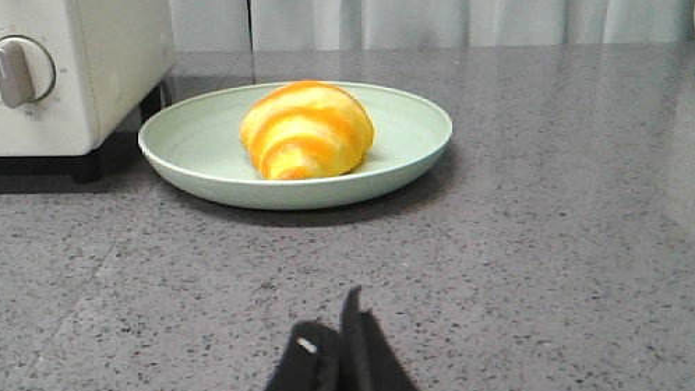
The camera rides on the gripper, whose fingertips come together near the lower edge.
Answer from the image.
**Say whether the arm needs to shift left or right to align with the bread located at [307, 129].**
Left.

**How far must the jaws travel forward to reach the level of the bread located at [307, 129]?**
28.0 cm.

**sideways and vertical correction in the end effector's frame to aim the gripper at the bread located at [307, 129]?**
Left 1.4 cm; down 3.8 cm.

